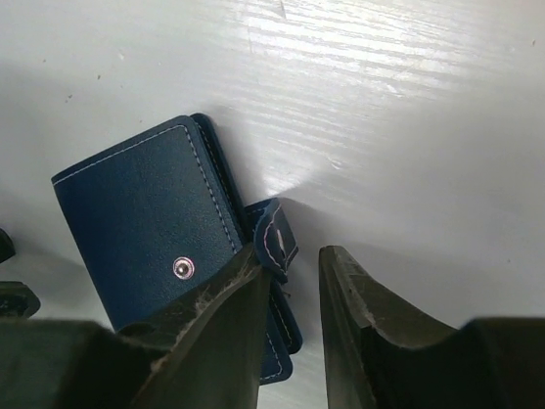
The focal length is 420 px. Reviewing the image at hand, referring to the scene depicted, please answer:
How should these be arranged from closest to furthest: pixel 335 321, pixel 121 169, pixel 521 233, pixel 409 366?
pixel 409 366 → pixel 335 321 → pixel 521 233 → pixel 121 169

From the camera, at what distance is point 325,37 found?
0.493 ft

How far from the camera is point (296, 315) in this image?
0.574ft

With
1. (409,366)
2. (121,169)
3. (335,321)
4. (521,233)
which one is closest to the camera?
(409,366)

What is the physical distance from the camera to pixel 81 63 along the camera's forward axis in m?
0.184

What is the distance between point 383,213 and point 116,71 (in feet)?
0.406

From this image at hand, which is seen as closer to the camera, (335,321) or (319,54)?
(335,321)

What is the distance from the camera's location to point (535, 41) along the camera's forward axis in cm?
12.9

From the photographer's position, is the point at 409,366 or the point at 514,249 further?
the point at 514,249

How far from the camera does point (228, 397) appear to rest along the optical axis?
0.076 m

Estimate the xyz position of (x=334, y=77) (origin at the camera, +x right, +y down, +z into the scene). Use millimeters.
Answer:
(23, -46, 152)

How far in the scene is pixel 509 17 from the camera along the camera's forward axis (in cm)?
13.0

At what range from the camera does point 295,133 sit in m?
0.160

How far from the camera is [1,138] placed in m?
0.206

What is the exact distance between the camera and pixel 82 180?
17.1 centimetres

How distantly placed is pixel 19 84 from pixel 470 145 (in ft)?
0.637

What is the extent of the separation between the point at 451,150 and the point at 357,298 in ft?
0.262

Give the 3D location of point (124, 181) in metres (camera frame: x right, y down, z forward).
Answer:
(-0.056, -0.009, 0.165)

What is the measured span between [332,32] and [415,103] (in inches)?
1.53

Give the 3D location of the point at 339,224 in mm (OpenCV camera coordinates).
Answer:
(26, 8, 162)

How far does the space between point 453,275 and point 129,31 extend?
0.159m

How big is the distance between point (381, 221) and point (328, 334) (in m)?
0.055

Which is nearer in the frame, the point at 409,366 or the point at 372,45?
the point at 409,366
